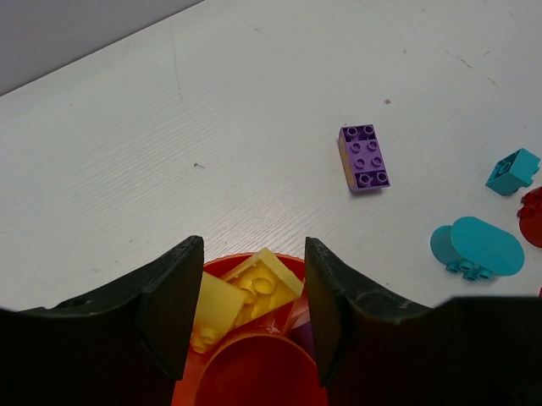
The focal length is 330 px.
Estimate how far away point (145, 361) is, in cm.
8.0
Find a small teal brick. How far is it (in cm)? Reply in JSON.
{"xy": [512, 172], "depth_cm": 29.5}
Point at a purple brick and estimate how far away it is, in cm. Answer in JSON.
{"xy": [364, 158], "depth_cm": 30.2}
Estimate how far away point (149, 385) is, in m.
0.084
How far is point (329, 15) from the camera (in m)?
0.378
